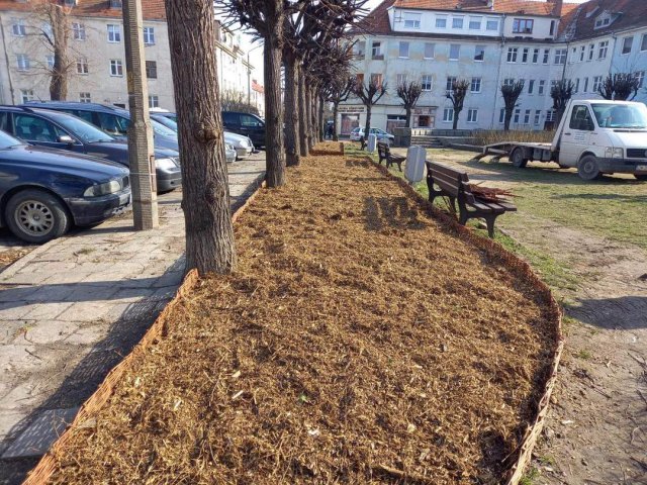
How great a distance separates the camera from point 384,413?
2.58 metres

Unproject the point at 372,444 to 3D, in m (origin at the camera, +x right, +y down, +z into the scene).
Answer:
(0.25, 1.05, 2.35)

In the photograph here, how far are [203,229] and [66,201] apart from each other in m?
2.96

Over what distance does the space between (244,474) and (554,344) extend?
2545 millimetres

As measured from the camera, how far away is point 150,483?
6.82 ft

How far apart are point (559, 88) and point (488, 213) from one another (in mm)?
38739

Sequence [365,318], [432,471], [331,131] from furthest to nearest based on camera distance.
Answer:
[331,131] → [365,318] → [432,471]

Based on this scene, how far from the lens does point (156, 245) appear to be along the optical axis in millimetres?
6168

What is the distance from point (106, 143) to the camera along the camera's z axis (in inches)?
344

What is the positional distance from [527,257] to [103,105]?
1044cm

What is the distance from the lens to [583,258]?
6.23 meters

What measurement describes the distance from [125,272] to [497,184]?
38.7 ft

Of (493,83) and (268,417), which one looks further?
(493,83)

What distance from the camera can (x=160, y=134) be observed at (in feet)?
39.3

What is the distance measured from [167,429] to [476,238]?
477 centimetres

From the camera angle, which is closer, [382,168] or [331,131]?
[382,168]

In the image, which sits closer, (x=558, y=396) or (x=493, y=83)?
(x=558, y=396)

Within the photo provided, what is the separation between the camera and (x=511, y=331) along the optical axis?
143 inches

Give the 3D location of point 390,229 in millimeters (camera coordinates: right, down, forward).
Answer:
(958, -180, 6449)

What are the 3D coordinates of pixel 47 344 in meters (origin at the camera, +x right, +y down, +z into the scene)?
(-2.15, 0.79, 3.52)

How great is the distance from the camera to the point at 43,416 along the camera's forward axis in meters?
2.70

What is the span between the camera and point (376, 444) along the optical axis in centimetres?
235

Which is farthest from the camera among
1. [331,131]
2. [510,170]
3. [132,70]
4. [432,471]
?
[331,131]
